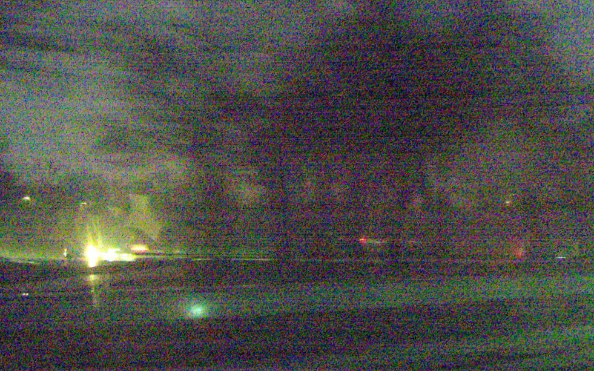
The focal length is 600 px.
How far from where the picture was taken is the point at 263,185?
3177 centimetres

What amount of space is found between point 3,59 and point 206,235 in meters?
10.4

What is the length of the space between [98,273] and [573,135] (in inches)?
620

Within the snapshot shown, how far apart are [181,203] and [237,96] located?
3822 mm

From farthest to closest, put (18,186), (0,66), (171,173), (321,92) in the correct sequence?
(18,186), (171,173), (321,92), (0,66)

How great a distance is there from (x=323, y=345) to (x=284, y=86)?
523cm

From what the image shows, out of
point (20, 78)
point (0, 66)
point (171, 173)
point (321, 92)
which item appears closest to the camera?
point (0, 66)

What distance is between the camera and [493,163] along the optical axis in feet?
72.2

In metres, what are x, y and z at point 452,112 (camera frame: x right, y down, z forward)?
(2.69, -1.24, 11.34)

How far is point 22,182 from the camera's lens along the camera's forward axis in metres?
37.9

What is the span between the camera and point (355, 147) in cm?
1283

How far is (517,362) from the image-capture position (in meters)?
4.87

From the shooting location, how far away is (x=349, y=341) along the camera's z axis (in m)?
8.40

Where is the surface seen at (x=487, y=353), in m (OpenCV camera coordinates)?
(1.40, 1.23, 4.71)

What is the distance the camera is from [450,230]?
40225 millimetres

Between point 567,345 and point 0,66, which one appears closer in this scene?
point 567,345

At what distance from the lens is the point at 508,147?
10.9 metres

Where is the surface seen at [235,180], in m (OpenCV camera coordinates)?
(-2.88, -0.24, 27.54)

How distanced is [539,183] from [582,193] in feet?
30.1

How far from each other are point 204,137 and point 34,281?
7.28 meters

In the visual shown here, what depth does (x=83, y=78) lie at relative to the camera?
25.9 feet

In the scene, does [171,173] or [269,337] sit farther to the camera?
[171,173]

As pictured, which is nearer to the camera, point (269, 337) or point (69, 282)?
point (269, 337)
